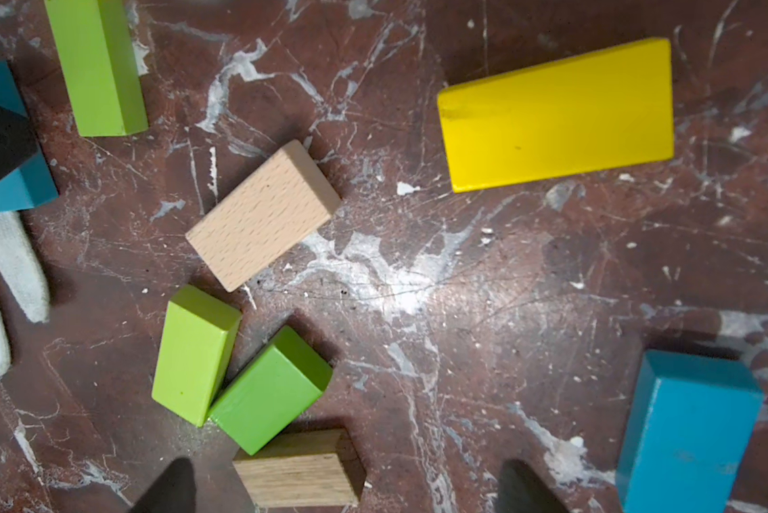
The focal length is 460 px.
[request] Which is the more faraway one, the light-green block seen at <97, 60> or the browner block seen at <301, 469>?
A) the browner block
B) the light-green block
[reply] A) the browner block
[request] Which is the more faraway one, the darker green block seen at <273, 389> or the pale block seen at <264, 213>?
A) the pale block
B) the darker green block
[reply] B) the darker green block
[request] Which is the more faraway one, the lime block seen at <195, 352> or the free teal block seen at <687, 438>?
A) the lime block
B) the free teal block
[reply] A) the lime block
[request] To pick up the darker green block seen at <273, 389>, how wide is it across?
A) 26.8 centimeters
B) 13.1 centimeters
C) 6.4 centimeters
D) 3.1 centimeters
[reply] D) 3.1 centimeters
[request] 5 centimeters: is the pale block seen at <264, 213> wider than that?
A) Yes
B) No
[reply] B) No
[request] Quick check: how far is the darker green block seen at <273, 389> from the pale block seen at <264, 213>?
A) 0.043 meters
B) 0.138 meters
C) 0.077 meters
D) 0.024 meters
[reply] C) 0.077 meters
